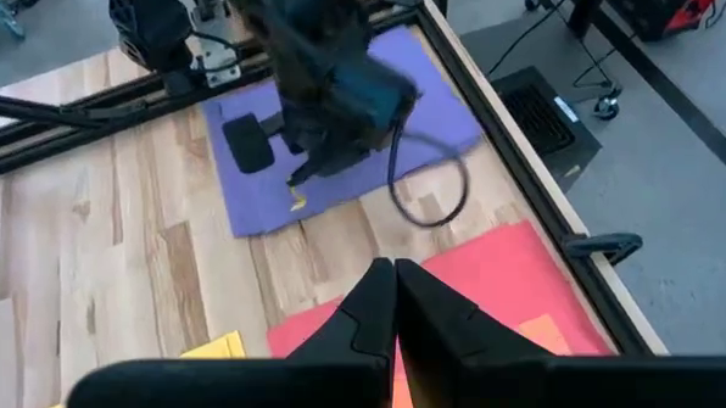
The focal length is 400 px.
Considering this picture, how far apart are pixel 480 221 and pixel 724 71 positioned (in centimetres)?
157.9

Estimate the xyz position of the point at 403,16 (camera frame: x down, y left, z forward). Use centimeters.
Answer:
(-29.2, -6.4, 61.9)

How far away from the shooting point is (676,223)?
1.21m

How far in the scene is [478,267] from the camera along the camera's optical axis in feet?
1.48

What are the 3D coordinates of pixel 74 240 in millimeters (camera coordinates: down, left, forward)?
(49, 388, 526)

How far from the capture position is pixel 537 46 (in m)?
1.41

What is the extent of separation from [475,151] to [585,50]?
45.84 inches

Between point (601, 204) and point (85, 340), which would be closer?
point (85, 340)

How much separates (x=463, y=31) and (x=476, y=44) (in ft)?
0.60

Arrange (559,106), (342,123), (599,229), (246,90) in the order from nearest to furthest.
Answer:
1. (342,123)
2. (246,90)
3. (559,106)
4. (599,229)

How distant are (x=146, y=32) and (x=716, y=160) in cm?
162.8

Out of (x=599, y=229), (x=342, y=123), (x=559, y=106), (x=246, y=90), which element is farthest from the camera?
(x=599, y=229)

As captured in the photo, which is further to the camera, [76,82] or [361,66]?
[76,82]

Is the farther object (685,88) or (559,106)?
(685,88)

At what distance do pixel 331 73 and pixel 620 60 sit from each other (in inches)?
63.14

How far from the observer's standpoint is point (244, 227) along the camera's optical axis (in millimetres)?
506

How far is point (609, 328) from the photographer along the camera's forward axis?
0.41 m

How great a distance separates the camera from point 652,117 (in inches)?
54.04

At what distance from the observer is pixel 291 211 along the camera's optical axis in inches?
20.08

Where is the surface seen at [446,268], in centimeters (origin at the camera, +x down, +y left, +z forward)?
(7.4, -9.6, 45.6)

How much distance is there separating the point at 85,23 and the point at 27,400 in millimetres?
2085

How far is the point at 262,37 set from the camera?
29.1cm

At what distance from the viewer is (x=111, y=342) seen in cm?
45.9
